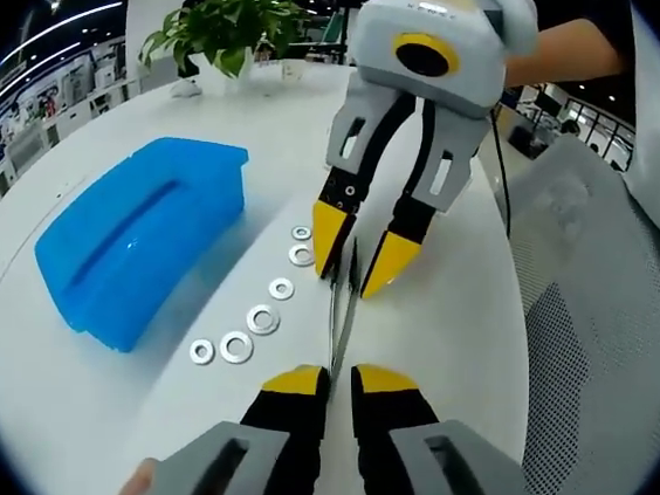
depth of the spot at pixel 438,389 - 4.6 inches
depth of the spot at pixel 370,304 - 6.0 inches
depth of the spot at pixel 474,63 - 2.5 inches
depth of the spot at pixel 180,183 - 8.3 inches
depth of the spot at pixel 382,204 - 9.1 inches
